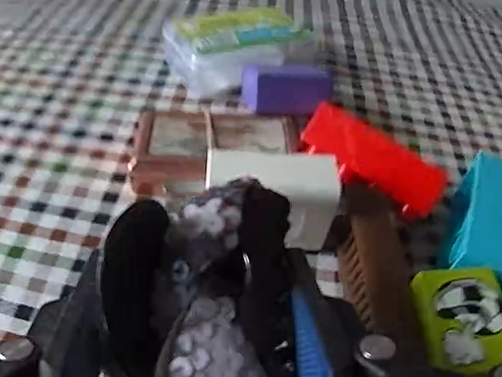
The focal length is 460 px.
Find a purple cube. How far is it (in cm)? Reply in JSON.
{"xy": [274, 90], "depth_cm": 21.3}
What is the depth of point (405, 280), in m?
0.140
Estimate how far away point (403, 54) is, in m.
0.302
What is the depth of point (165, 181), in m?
0.191
